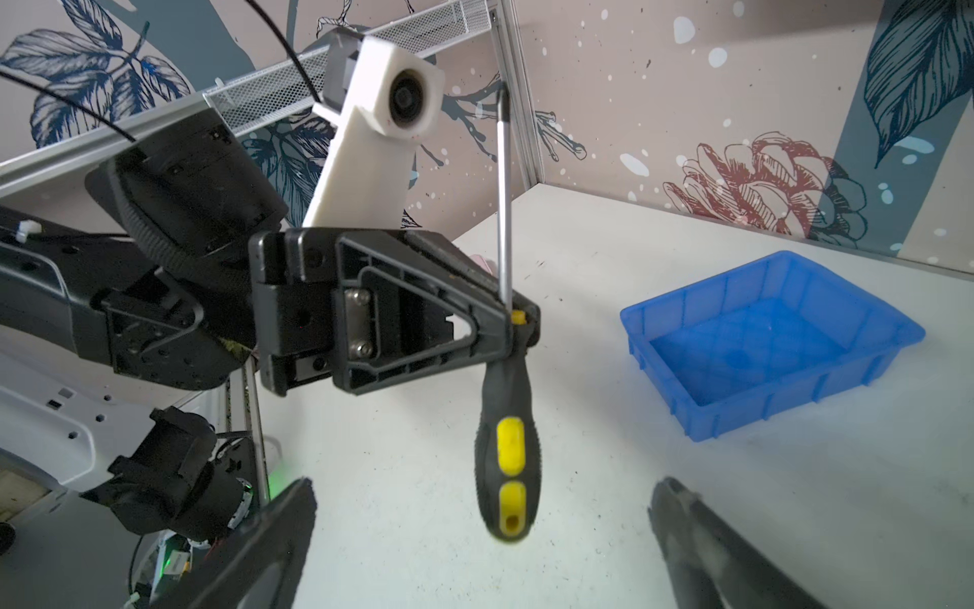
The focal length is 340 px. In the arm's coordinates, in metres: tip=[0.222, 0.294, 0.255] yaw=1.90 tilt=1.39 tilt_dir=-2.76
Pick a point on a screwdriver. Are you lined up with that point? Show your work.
Screwdriver: at (505, 447)
Going straight down, the gripper lands: below the picture
Offset right in the picture ≈ 0.003 m
Offset up in the picture ≈ 0.021 m
Picture right, in the arm's axes = (cos(yaw), sin(yaw)) = (cos(1.90), sin(1.90)) = (-0.323, 0.946)
Picture up, in the arm's axes = (-sin(yaw), cos(yaw)) = (-0.946, -0.323)
Move = offset right × picture right + offset up × picture up = 0.003 × (-0.323, 0.946) + 0.021 × (-0.946, -0.323) = (-0.021, -0.004) m
Goal = tip + move = (0.222, 0.294) + (-0.021, -0.004) = (0.201, 0.290) m
Length of the move = √((-0.021)² + (-0.004)²) = 0.021 m
Lined up (within 0.02 m)? 0.021 ≥ 0.02, so no
